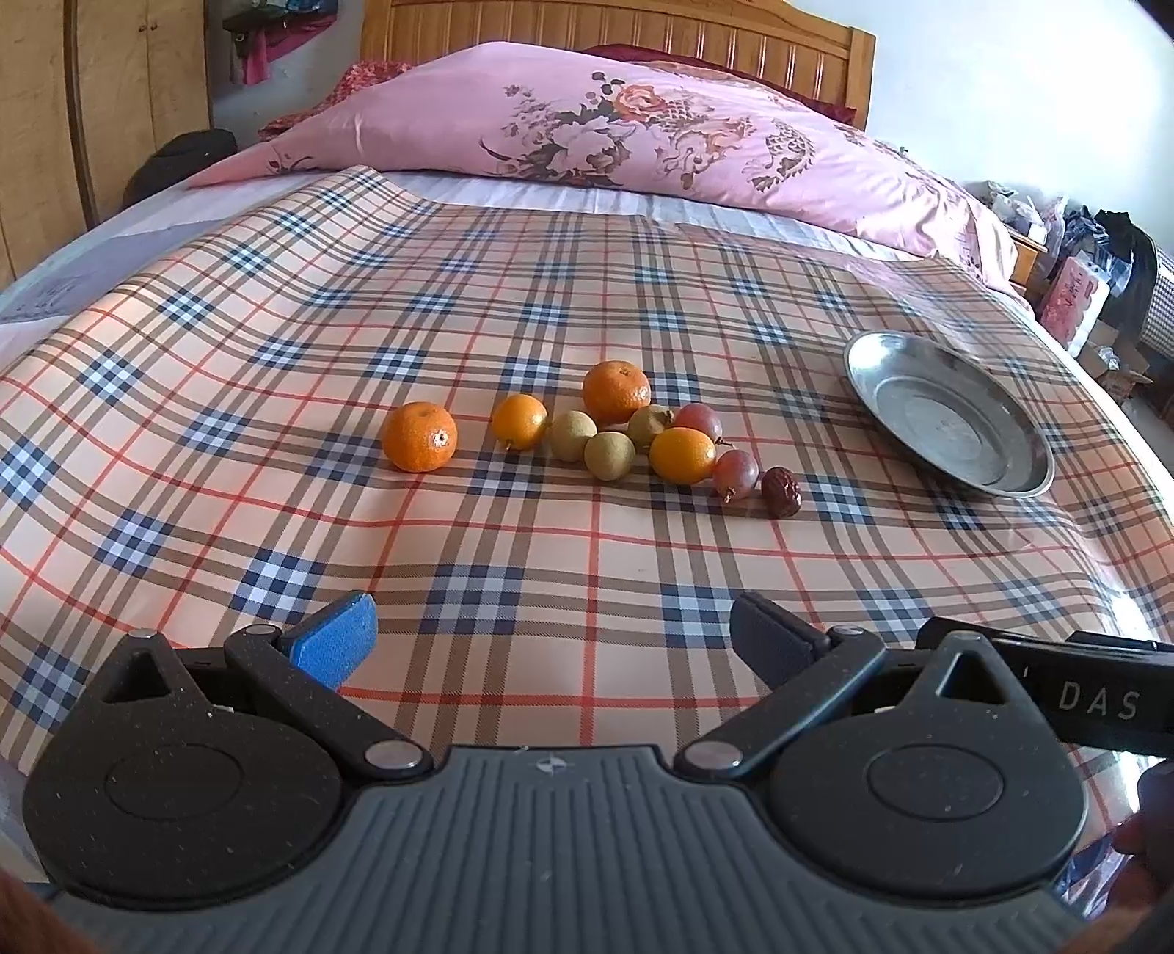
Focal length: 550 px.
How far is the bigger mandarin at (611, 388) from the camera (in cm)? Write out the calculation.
True span ~ 3.9 cm
Edge pixels: (594, 365), (632, 415)
Span in the image = sqrt((632 - 594)**2 + (415 - 365)**2) = 63 px
Distance = focal length * true span / span in the image = 550 * 3.9 / 63 = 34.0 cm
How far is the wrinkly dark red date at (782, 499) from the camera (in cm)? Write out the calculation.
True span ~ 3.0 cm
Edge pixels: (772, 467), (789, 518)
Span in the image = sqrt((789 - 772)**2 + (518 - 467)**2) = 54 px
Distance = focal length * true span / span in the image = 550 * 3.0 / 54 = 30.6 cm
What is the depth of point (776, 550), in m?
0.265
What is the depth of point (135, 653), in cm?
7.2
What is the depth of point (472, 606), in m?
0.220
